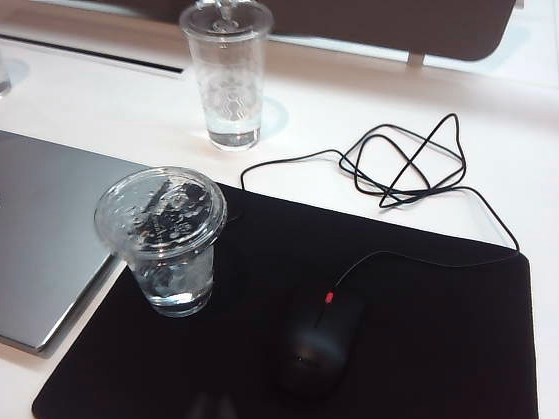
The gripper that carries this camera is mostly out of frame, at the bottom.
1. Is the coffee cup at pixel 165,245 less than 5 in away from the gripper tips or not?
No.
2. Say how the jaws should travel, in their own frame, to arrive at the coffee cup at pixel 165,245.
2.4 in to the left, 3.5 in down, 8.1 in forward.
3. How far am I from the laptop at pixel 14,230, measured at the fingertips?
Approximately 16.8 in.
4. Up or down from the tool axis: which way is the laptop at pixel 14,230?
Down.
